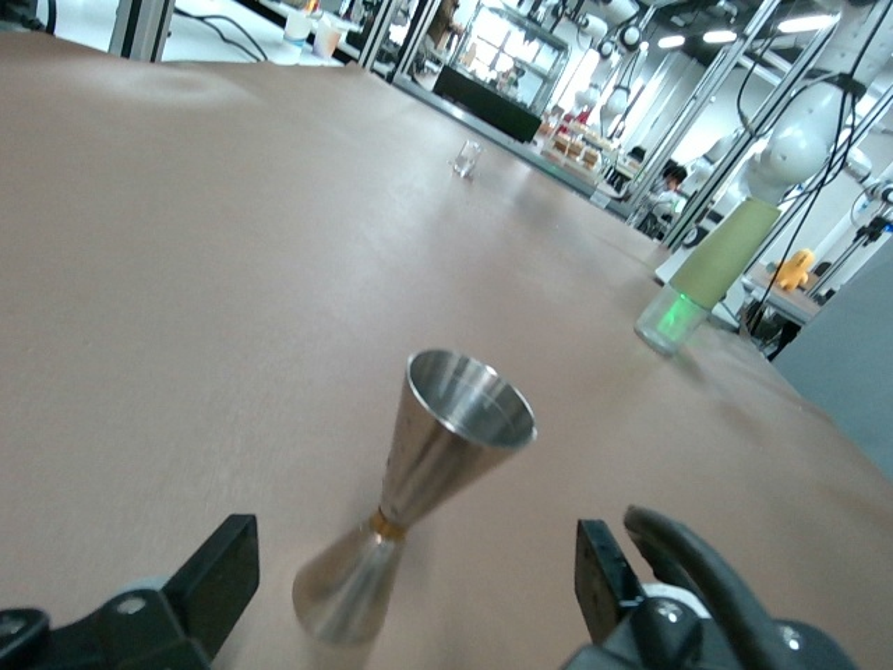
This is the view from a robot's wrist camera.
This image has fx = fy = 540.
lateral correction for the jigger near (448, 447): 0.01m right
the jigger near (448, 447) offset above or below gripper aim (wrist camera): 0.03m up
